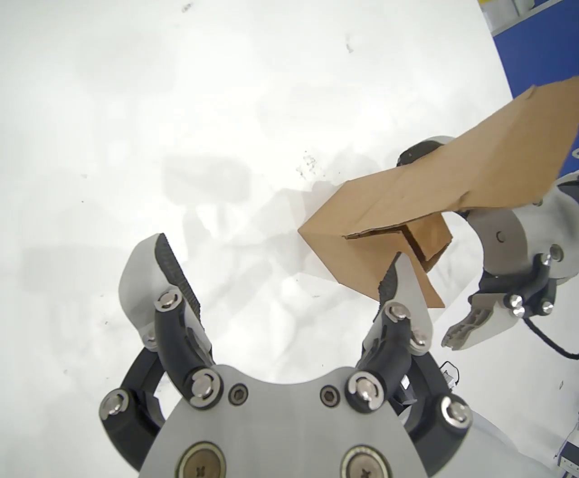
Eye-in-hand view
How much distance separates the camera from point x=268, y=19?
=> about 18.8 cm
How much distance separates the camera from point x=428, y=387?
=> about 6.9 cm
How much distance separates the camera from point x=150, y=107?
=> about 16.6 cm
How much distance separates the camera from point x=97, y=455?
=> about 17.7 cm
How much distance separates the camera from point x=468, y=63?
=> about 27.7 cm
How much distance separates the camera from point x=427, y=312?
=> about 8.5 cm
